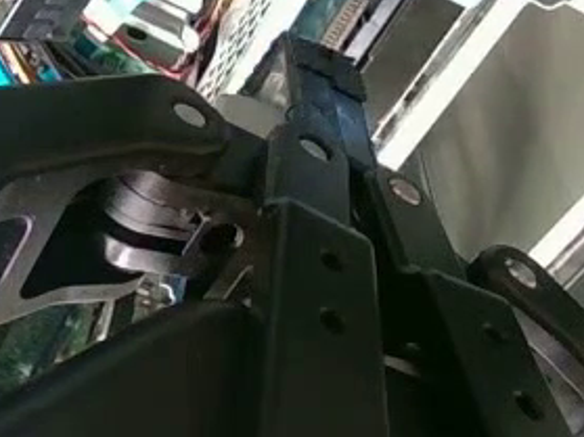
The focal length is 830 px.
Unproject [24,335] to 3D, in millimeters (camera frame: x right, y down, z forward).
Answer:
(-141, 61, 439)

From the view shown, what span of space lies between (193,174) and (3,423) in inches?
1.98

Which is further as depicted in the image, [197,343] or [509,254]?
[509,254]

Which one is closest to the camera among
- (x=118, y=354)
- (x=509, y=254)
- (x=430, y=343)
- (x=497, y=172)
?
(x=118, y=354)

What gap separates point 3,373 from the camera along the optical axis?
456mm

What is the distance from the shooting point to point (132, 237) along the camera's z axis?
0.109 metres

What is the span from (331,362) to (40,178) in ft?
0.124

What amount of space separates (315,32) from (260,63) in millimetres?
15

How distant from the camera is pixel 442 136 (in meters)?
0.325

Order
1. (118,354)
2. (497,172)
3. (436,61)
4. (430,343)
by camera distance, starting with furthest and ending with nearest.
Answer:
(497,172)
(436,61)
(430,343)
(118,354)

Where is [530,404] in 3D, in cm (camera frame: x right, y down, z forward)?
(2.5, 1.9, 9.0)

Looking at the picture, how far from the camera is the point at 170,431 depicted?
0.237ft

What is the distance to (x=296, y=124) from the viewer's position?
125mm

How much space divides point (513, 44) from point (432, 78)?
12.4cm

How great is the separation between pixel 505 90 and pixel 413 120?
0.111m

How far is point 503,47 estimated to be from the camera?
30.4cm

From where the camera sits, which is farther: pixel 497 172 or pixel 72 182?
pixel 497 172

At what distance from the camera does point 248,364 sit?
0.079 meters

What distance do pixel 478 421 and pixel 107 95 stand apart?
58mm

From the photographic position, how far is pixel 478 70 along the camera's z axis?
1.039 feet

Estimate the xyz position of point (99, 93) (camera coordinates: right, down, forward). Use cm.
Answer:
(-2.5, -1.6, 10.4)

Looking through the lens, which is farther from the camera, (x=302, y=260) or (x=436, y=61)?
(x=436, y=61)

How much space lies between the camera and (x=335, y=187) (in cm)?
11.7
